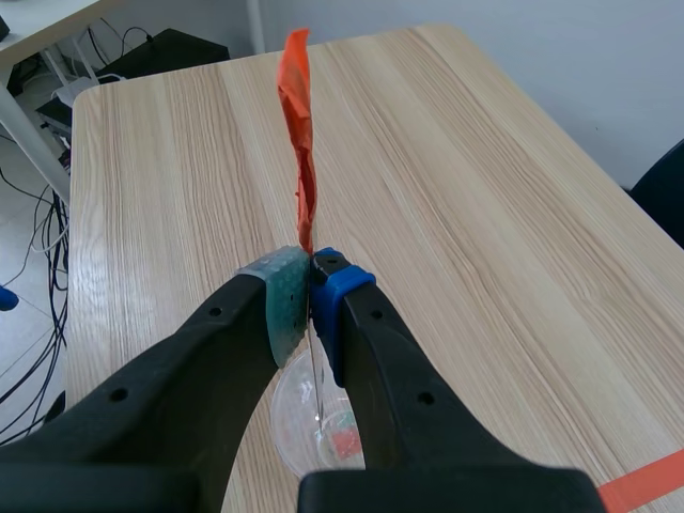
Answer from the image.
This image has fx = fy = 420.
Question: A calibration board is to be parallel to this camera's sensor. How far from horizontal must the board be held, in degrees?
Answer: 34

